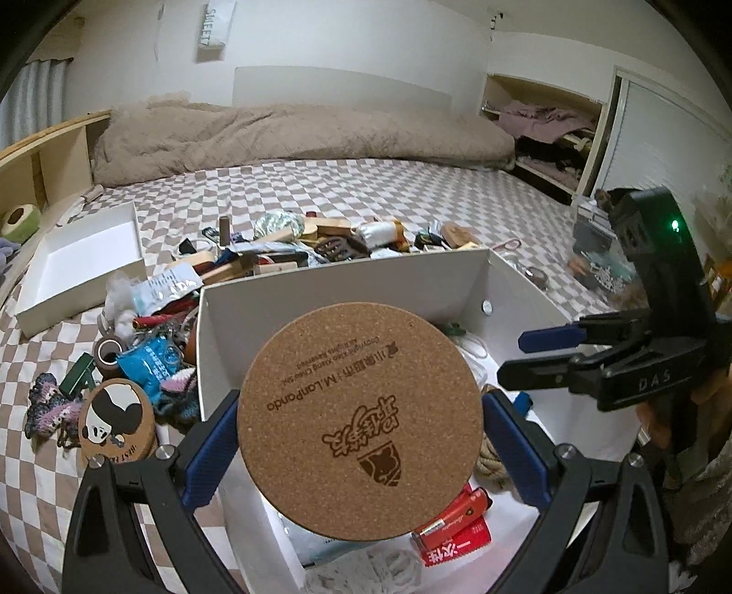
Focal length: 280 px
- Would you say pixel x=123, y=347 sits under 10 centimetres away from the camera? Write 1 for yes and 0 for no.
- 0
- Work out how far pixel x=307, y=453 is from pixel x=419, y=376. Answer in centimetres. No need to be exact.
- 5 centimetres
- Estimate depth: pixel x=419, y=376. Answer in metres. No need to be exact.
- 0.10 metres
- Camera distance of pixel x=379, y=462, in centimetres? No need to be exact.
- 8 centimetres
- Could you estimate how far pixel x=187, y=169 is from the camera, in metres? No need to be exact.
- 0.73 metres
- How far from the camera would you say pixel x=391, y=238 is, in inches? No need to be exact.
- 19 inches
